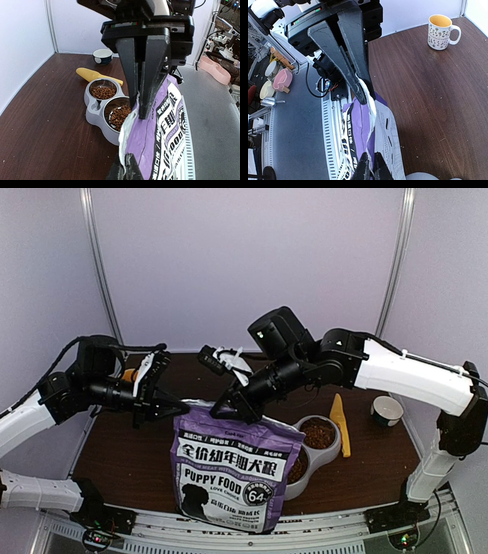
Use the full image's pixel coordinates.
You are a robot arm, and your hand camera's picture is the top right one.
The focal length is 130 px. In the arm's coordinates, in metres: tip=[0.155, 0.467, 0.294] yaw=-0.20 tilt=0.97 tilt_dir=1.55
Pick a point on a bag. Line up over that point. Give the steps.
Bag: at (360, 127)
Where the gripper would land: (396, 156)
Offset right in the image: about -0.015 m
Offset up in the image: about 0.030 m
Image right, in the arm's axes = (cos(yaw), sin(yaw)) = (cos(-0.20), sin(-0.20)) = (0.980, -0.199)
Image up, in the arm's axes = (-sin(yaw), cos(yaw)) = (0.199, 0.980)
Move = offset right * image right + offset up * image up = -0.015 * (0.980, -0.199) + 0.030 * (0.199, 0.980) = (-0.009, 0.032) m
Target = tip + move = (0.155, 0.467) + (-0.009, 0.032) = (0.146, 0.499) m
Distance to move = sqrt((-0.009)^2 + 0.032^2) = 0.033 m
Already lined up (within 0.02 m)? 0.033 >= 0.02, so no
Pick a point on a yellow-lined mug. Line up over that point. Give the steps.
Yellow-lined mug: at (440, 32)
Where the gripper would land: (396, 156)
Offset right in the image: about 0.208 m
Offset up in the image: about 0.352 m
Image right, in the arm's axes = (cos(yaw), sin(yaw)) = (cos(-0.20), sin(-0.20)) = (0.980, -0.199)
Image up, in the arm's axes = (-sin(yaw), cos(yaw)) = (0.199, 0.980)
Move = offset right * image right + offset up * image up = 0.208 * (0.980, -0.199) + 0.352 * (0.199, 0.980) = (0.274, 0.304) m
Target = tip + move = (0.155, 0.467) + (0.274, 0.304) = (0.429, 0.771) m
Distance to move = sqrt(0.274^2 + 0.304^2) = 0.409 m
Already lined up (within 0.02 m)? 0.409 >= 0.02, so no
